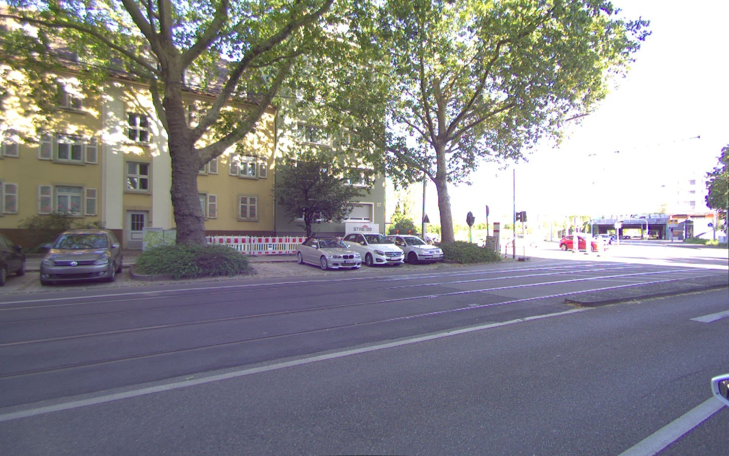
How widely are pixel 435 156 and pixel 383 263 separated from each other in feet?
27.6

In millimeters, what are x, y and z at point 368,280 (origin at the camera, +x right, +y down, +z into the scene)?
(45, 1422, 11163)

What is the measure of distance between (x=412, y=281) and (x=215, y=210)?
63.2ft

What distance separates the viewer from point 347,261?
627 inches

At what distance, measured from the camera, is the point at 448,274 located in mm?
12701

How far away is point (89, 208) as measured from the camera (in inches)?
864

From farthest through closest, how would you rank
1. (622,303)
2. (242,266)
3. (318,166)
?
(318,166) → (242,266) → (622,303)

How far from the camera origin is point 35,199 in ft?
67.9

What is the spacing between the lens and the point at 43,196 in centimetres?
2082

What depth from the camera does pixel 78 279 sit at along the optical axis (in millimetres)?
11463

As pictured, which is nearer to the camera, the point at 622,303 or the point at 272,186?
the point at 622,303

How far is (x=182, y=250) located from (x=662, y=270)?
18.0 meters

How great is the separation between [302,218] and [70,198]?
14.2 metres

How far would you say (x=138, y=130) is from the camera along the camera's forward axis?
1014 inches

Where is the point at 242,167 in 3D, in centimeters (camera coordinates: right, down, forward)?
(-910, -441, 2725)

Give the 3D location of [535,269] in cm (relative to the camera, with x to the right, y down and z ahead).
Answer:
(657, 144, 1460)

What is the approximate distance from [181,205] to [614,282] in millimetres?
14601

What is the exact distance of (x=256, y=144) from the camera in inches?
1077

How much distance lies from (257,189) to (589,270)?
21.6 meters

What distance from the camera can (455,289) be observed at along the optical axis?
9.20 metres

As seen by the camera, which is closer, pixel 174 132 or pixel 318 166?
pixel 174 132

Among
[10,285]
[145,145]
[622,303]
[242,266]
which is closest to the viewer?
[622,303]

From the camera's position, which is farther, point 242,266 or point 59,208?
point 59,208
